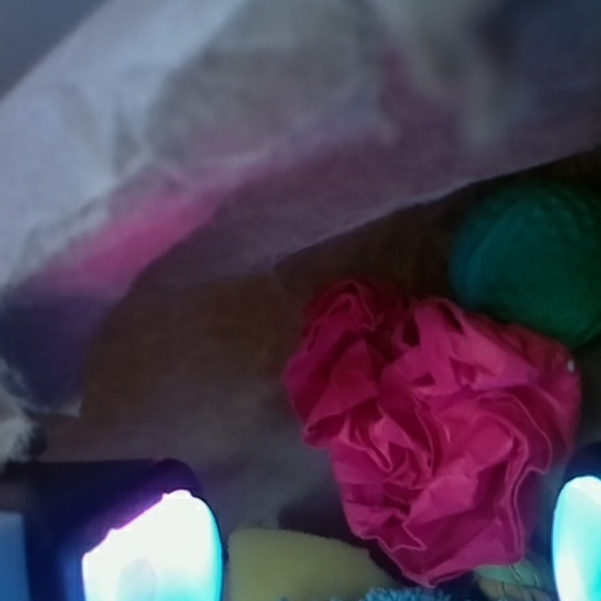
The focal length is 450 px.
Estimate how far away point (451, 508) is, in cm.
7.8
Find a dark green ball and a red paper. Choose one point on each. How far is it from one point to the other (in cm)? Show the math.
Dark green ball: pixel (541, 249), depth ~ 8.7 cm
Red paper: pixel (435, 404), depth ~ 8.2 cm
Difference across the image ~ 3.6 cm
Depth difference = 8.7 - 8.2 = 0.5 cm
Distance = sqrt(difference across the image**2 + depth difference**2) = sqrt(3.6**2 + 0.5**2) = 3.6 cm
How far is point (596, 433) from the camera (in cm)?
10.5
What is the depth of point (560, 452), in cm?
7.6
